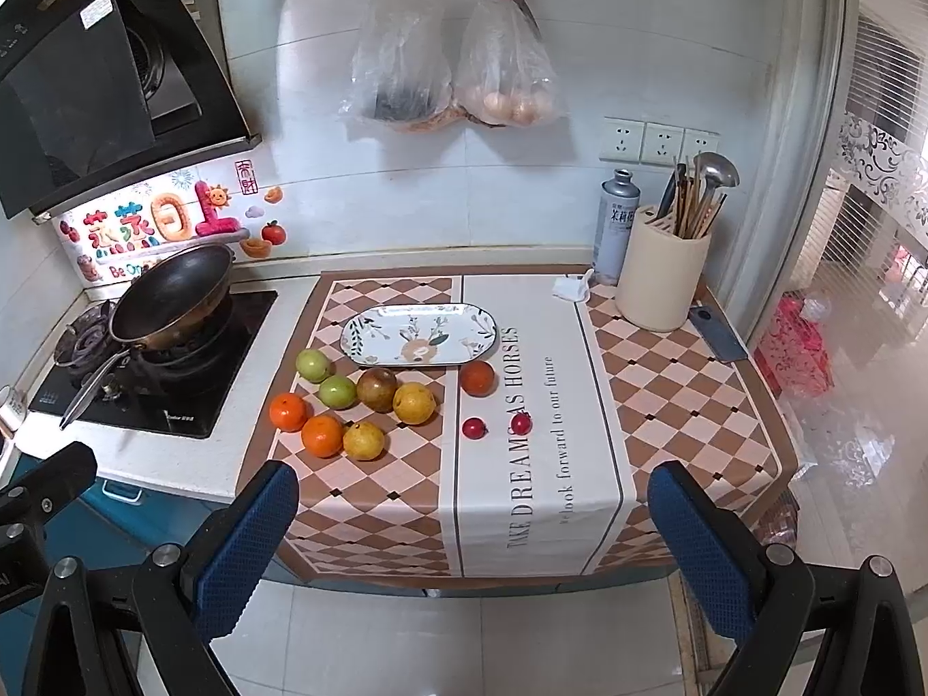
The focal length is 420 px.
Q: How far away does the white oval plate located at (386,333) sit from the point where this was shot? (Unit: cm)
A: 75.5cm
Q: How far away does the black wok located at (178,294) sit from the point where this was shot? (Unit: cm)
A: 75.8cm
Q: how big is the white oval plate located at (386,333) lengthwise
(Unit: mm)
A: 278mm
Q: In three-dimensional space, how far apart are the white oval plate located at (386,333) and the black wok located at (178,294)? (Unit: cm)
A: 50.2cm
